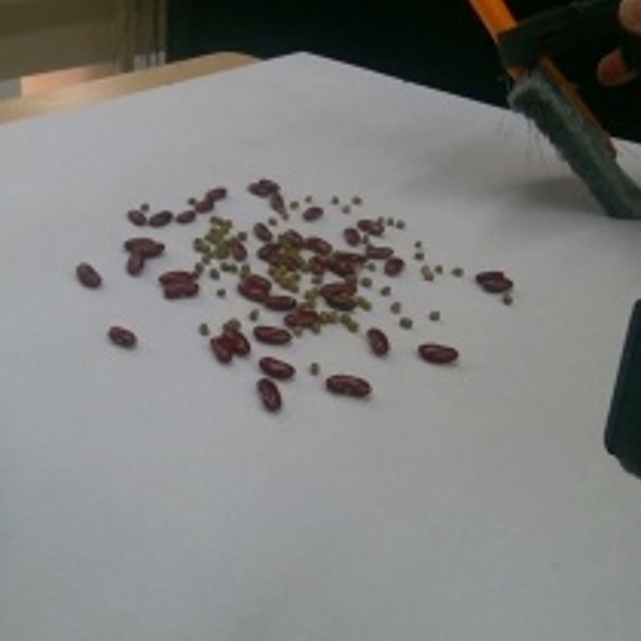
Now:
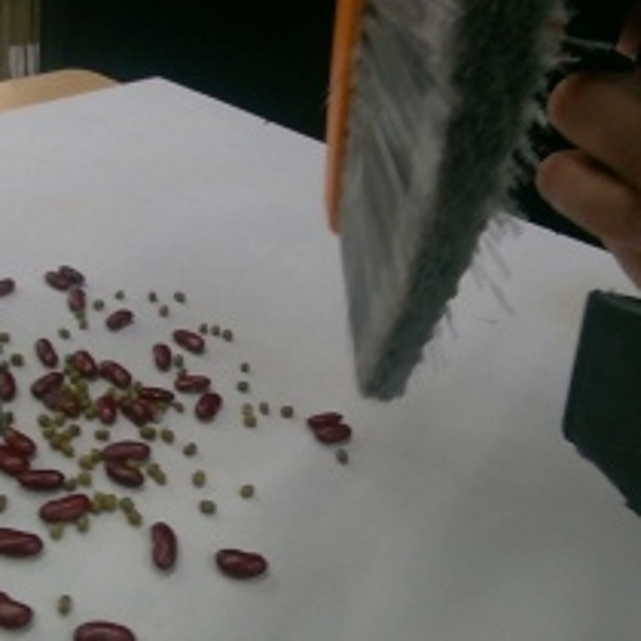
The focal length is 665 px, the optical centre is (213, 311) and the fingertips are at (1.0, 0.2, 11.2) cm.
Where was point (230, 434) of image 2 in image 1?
[414, 285]
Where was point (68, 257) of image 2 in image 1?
[264, 174]
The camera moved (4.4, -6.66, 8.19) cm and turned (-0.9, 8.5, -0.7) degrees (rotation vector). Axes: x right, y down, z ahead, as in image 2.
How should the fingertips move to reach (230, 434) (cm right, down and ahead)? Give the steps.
In image 1: (414, 285)
Lens distortion: small
Without the rotation = (414, 285) rotated by (0.9, -8.5, 0.7) degrees = (311, 277)
Disparity in y = 277 − 434 = -157 px
Pixels from centre = 277 − 311 = -34 px
Depth = (focal length × move down − pixels from centre × move ahead) / disparity = (665 × (-6.66) − (-34) × 8.19) / (-157) = (-4428.9 − (-278.46)) / (-157) = -4150.44 / (-157) = 26.4 cm
Right of the camera = (x − centre x) × depth / focal length = (230 − 213) × 26.4 / 665 = 0.7 cm
Down from the camera = (y − centre y) × depth / focal length = (434 − 311) × 26.4 / 665 = 4.9 cm
From the fingertips = (right, down, depth) − fingertips = (0.7, 4.9, 26.4) − (1.0, 0.2, 11.2) = (-0.3, 4.7, 15.2) cm
Is that point where the fingertips would close? no
